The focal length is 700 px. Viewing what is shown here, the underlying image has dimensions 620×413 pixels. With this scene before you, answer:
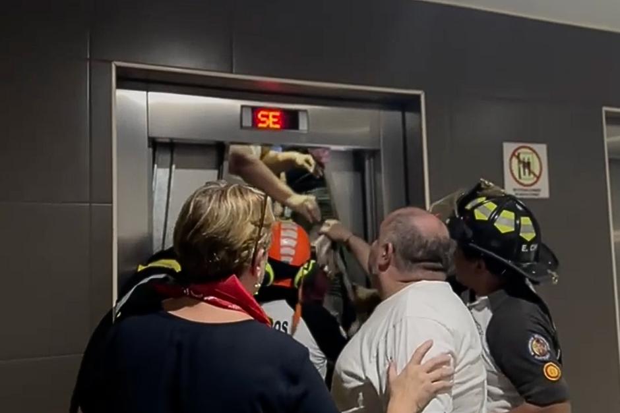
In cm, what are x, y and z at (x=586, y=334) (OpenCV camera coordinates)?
(95, 44, 240)

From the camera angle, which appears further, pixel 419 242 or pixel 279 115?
pixel 279 115

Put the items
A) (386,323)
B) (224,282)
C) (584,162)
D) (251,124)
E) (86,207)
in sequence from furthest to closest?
(584,162) → (251,124) → (86,207) → (386,323) → (224,282)

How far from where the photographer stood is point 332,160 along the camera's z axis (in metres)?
2.21

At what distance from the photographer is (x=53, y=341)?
165 centimetres

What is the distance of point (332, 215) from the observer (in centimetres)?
218

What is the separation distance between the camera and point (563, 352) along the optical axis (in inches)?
92.7

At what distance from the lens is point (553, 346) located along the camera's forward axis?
60.4 inches

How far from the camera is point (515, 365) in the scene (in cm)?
149

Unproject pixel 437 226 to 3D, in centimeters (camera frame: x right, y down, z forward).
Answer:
(26, 4, 144)

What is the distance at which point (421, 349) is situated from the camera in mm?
1244

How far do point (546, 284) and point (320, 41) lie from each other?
44.1 inches

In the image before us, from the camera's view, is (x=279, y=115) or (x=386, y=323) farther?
(x=279, y=115)

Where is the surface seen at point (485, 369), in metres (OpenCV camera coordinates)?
(0.37, 0.35, 1.49)

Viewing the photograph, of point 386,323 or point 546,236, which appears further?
point 546,236

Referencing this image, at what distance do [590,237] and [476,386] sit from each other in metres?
1.29

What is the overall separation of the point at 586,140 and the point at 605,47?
0.38 metres

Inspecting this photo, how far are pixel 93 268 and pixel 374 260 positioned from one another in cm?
70

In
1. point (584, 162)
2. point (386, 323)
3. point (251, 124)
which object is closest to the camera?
point (386, 323)

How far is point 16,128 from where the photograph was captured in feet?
5.41

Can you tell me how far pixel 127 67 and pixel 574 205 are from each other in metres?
1.58

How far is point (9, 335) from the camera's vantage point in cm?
160

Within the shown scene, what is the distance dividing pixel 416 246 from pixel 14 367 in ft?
3.14
